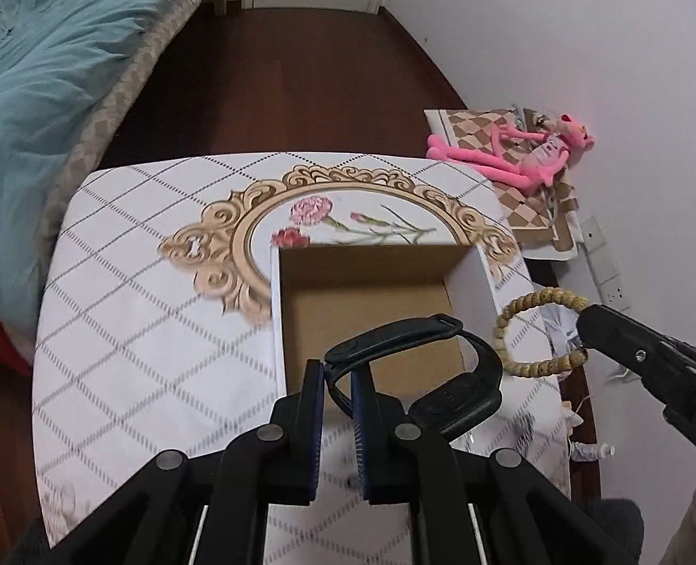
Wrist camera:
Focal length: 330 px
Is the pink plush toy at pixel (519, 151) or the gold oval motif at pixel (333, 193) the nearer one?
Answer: gold oval motif
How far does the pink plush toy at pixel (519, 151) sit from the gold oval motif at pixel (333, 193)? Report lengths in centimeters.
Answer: 77.0
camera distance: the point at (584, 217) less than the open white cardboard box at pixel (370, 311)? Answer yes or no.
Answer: No
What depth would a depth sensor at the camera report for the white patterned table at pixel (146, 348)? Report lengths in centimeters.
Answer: 25.1
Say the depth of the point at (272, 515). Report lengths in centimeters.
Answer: 21.5
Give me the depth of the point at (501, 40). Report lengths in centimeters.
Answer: 85.2
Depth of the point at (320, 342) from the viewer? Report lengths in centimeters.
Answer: 28.5
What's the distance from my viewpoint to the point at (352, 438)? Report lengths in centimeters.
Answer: 25.7
